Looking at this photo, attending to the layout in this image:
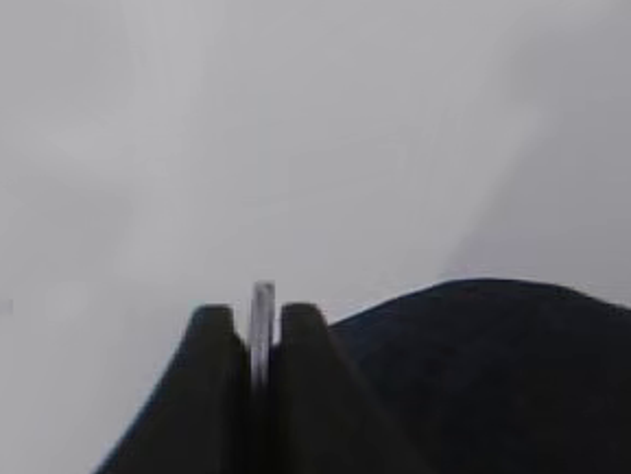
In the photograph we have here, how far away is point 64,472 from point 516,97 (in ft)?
0.628

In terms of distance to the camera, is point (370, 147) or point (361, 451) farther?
point (370, 147)

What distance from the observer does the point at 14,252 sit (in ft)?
1.163

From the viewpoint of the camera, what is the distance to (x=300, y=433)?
0.091m

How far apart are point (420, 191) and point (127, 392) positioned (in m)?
0.115

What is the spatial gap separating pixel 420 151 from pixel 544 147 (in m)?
0.041

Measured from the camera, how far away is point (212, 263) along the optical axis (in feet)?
1.154

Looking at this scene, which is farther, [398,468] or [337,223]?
[337,223]

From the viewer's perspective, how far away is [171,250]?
35.3cm

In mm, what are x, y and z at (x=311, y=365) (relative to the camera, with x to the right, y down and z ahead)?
(0, 12, 102)

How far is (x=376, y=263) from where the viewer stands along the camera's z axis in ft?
1.147

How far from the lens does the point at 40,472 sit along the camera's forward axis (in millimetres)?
330

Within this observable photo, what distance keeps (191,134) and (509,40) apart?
0.116m

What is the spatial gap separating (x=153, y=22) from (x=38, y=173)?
0.071 m

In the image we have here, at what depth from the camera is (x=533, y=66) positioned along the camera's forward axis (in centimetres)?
37.1

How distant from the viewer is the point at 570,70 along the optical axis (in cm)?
36.9

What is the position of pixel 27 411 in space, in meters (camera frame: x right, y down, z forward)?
(-0.090, 0.054, 0.336)

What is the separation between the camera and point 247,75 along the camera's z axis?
378 mm

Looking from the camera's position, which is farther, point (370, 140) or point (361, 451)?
point (370, 140)

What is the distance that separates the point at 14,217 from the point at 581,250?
0.613ft

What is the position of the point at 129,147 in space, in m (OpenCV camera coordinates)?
(-0.064, -0.031, 0.368)
